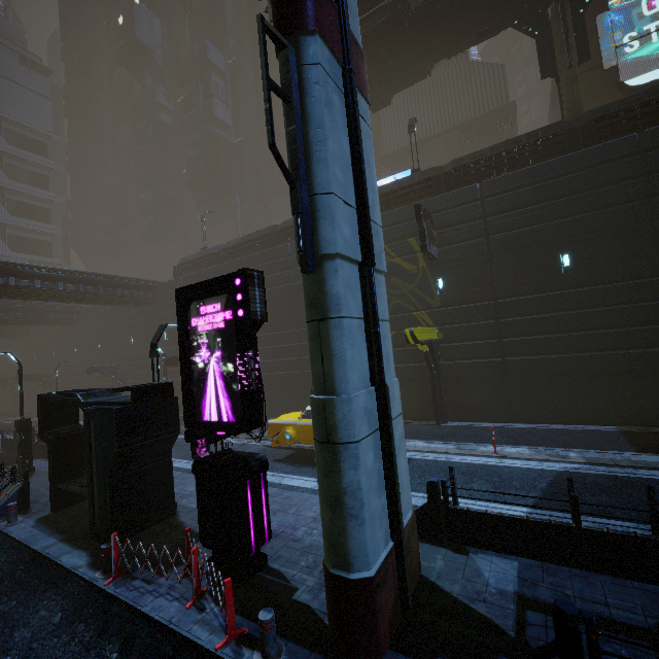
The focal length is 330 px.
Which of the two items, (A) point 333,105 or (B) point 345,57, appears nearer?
(A) point 333,105

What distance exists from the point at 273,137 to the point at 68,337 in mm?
47247

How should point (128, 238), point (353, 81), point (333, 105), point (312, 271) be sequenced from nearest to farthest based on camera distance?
1. point (312, 271)
2. point (333, 105)
3. point (353, 81)
4. point (128, 238)

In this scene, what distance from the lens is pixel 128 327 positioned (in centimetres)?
3303

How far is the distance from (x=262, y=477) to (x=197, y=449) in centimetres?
175

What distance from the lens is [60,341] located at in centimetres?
4109

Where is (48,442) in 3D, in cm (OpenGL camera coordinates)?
(-921, -370, -1081)

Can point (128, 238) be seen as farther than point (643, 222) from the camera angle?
Yes

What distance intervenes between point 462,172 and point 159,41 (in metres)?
62.1

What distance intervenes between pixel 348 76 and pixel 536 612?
9186 millimetres

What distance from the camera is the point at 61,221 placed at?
61719 mm

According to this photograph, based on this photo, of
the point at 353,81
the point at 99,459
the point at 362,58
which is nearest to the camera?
the point at 353,81

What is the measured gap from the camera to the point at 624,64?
848 inches

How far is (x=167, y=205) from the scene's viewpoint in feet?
166

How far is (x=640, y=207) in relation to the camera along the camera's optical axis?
43.8ft

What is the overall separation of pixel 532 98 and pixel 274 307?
228 feet

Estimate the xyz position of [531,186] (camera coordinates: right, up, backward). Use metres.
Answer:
(9.40, 6.62, -15.30)

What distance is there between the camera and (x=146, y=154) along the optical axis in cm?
5162

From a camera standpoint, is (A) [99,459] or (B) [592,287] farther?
(B) [592,287]

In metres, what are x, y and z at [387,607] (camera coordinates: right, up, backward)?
(0.83, -3.98, -4.73)

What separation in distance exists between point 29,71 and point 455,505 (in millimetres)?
89277

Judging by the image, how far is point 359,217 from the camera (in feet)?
18.1

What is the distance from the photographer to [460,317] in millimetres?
16875
